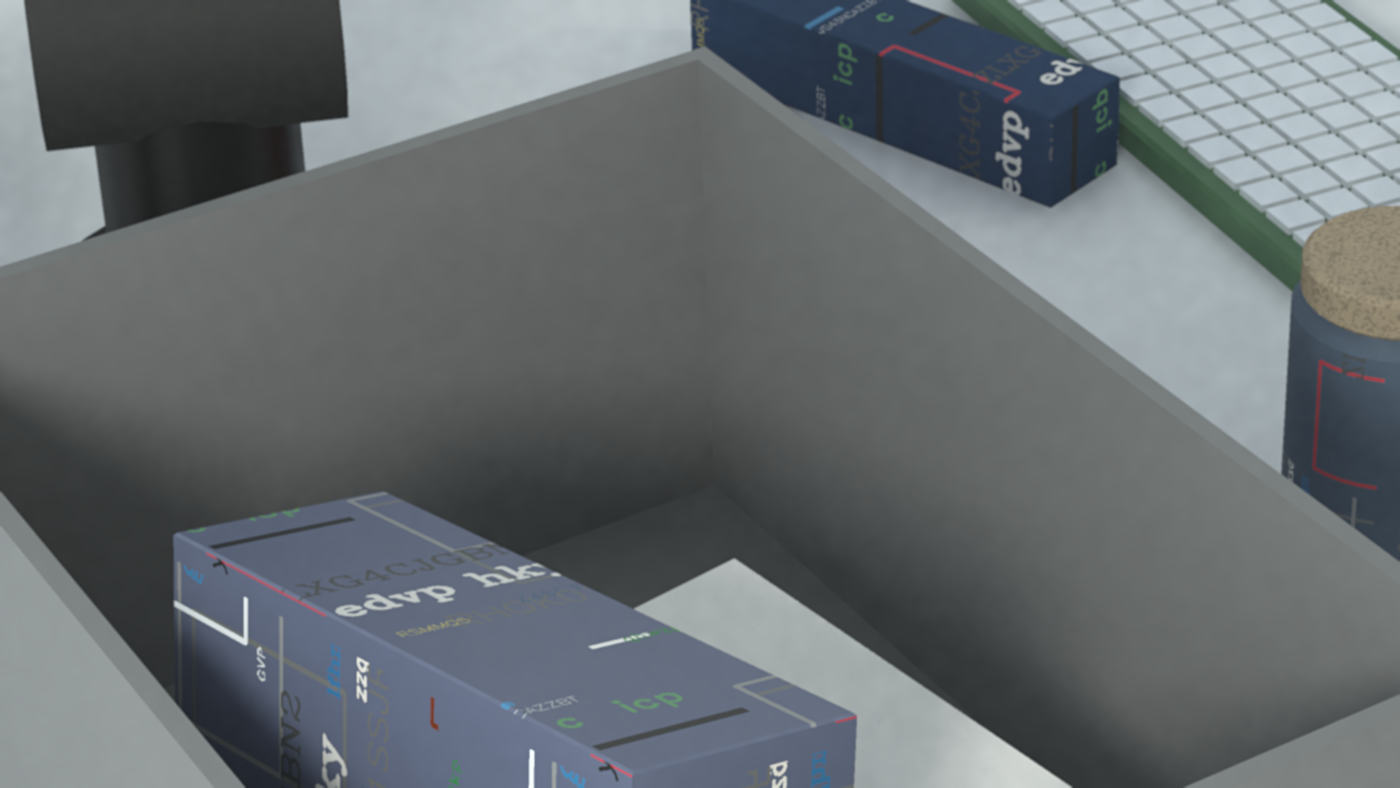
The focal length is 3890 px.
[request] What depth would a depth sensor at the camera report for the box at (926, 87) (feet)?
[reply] I'd estimate 5.0 ft.
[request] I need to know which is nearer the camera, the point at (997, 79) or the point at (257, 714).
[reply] The point at (257, 714).
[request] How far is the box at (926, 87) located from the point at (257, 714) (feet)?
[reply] Around 1.9 ft, point to point.
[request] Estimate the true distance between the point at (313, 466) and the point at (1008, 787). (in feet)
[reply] They're about 1.0 ft apart.
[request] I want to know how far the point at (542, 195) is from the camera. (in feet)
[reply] 4.1 ft from the camera.
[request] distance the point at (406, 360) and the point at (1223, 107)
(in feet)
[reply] Just about 1.4 ft.
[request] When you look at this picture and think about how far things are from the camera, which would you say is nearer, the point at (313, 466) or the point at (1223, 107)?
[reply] The point at (313, 466).
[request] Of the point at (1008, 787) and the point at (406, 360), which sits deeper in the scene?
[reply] The point at (406, 360) is deeper.
